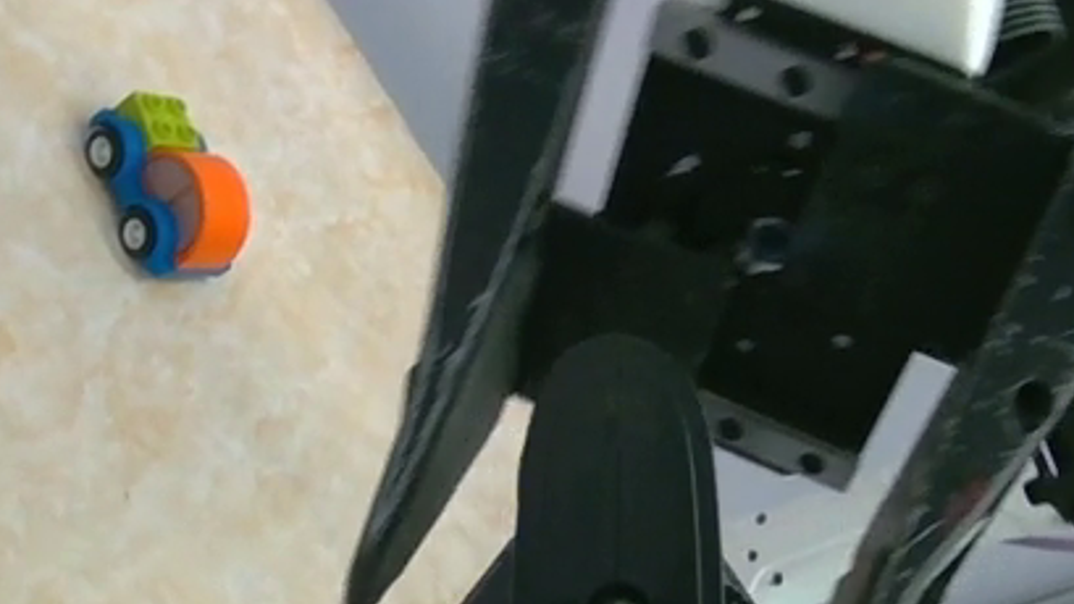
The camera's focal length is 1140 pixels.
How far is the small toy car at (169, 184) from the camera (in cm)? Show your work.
Actual span ≈ 10.4 cm
Endpoints: (132, 93), (207, 278)
Apparent span = √((207 − 132)² + (278 − 93)²) = 200 px
Depth = focal length × actual span ÷ apparent span = 1140 × 10.4 ÷ 200 = 59.3 cm
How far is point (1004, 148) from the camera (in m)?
0.204
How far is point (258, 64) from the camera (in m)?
0.758
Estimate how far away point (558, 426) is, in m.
0.091
